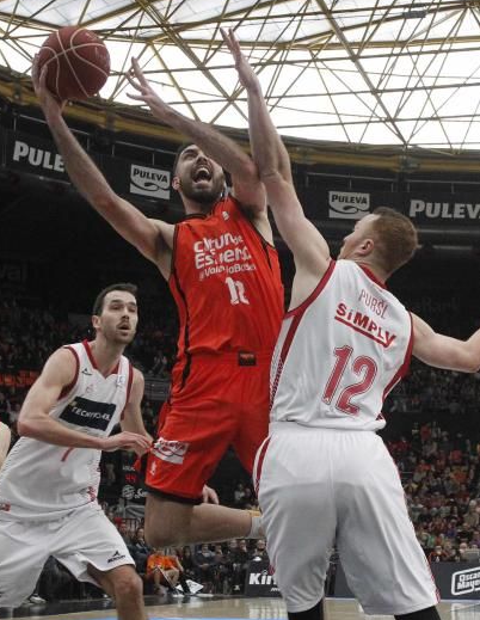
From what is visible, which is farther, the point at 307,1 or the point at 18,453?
the point at 307,1

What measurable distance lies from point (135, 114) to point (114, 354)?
24.7 m

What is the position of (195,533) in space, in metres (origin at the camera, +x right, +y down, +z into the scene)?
(-0.19, 0.97, 4.73)

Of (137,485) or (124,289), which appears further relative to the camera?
(137,485)

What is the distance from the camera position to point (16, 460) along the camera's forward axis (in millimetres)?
5277

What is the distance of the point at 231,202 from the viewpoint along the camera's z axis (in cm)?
492

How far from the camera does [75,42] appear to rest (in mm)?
4936

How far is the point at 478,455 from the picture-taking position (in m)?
28.0

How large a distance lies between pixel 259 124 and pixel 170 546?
2.00m

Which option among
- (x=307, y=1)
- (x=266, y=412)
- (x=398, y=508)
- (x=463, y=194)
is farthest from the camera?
(x=463, y=194)

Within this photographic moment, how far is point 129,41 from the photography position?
26.1 metres

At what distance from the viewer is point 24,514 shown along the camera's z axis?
517cm

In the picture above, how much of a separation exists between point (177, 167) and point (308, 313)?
148 cm

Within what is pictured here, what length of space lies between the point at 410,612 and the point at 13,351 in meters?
24.7

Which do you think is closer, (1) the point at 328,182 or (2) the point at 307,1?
(2) the point at 307,1

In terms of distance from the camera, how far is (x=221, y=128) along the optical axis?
29785 mm

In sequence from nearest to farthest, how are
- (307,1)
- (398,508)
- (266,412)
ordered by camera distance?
(398,508)
(266,412)
(307,1)

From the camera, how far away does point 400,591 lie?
3457 millimetres

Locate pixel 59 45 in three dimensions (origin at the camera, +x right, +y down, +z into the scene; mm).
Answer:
(-799, -1165, 4873)

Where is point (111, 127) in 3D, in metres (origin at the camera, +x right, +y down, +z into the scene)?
(-3.45, -4.90, 29.56)

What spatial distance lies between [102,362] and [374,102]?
25.0m

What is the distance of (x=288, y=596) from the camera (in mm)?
3590

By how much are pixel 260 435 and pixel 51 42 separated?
6.40 feet
